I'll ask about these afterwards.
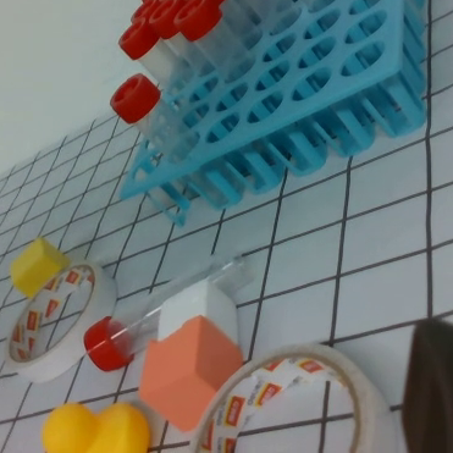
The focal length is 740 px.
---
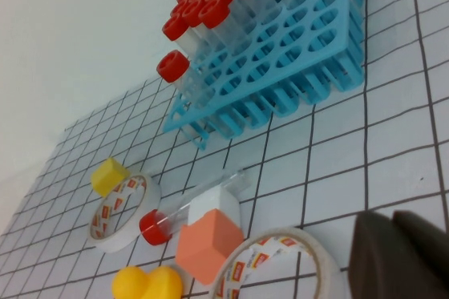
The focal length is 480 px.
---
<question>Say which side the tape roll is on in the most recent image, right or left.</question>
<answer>Left</answer>
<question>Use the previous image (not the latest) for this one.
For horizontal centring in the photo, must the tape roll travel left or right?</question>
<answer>Right</answer>
